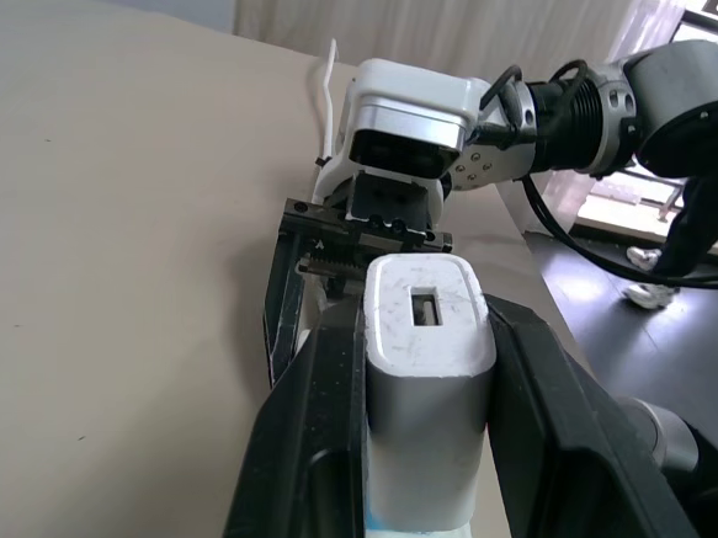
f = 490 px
please estimate depth for the white charger
Report lengths in cm.
=> Approx. 7.9 centimetres.
